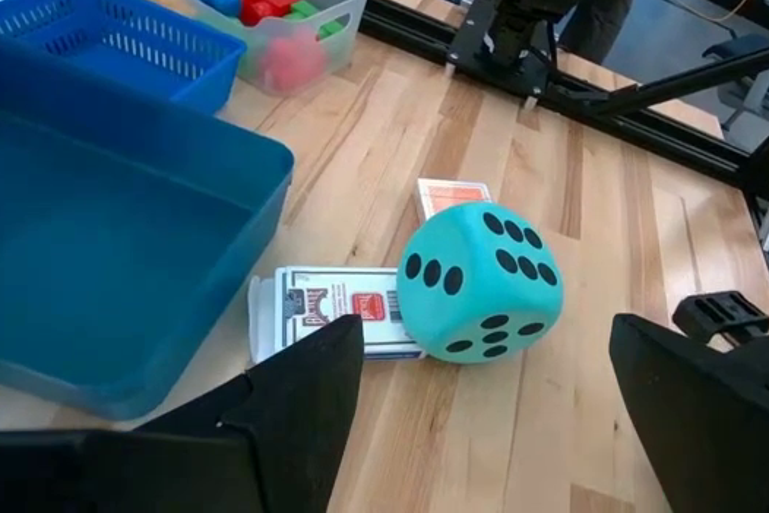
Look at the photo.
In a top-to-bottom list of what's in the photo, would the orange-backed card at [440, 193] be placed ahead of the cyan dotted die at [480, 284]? Yes.
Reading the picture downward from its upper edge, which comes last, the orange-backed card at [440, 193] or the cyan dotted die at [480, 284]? The cyan dotted die.
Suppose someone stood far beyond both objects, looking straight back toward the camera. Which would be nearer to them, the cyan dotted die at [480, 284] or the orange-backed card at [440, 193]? The orange-backed card.
